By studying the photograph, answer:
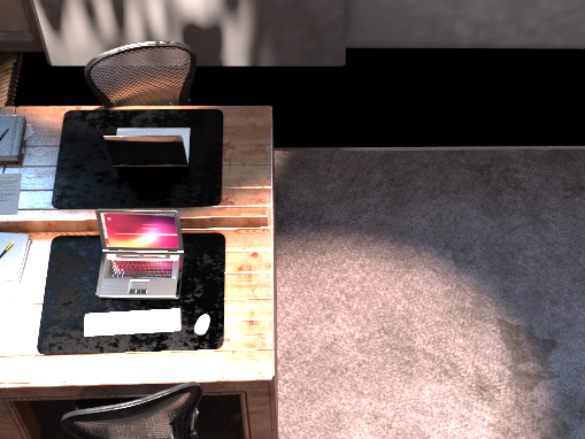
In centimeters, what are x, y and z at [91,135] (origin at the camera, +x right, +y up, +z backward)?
(-106, 44, -561)

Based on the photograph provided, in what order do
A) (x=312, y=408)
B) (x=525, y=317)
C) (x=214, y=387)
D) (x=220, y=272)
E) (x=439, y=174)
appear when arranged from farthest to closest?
(x=439, y=174), (x=525, y=317), (x=312, y=408), (x=220, y=272), (x=214, y=387)

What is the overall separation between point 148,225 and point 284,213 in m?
1.39

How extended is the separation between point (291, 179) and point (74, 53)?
1.63 meters

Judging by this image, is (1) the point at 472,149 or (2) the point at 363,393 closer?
(2) the point at 363,393

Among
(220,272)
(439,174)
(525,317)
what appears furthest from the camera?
(439,174)

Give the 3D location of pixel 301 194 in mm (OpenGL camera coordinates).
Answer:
(60, 149, -6307)

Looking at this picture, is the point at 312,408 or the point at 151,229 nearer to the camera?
the point at 151,229

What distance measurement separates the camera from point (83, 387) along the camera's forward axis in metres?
4.70

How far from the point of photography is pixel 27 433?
5.06 m

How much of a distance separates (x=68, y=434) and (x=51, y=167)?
1.39 metres

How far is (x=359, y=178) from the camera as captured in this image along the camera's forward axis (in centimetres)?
638

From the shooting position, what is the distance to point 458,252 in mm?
6011

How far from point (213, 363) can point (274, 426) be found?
560 mm

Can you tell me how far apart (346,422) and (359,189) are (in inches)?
63.7

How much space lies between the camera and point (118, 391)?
4.73 metres

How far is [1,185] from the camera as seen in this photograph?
540 cm

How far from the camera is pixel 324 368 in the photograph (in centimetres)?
553

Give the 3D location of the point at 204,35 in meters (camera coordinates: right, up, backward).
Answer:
(-0.55, 1.16, -6.63)

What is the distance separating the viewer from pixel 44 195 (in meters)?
5.35

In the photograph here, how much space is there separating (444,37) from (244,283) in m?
2.89

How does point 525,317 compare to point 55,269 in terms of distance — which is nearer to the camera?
point 55,269

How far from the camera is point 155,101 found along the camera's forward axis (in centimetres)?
586
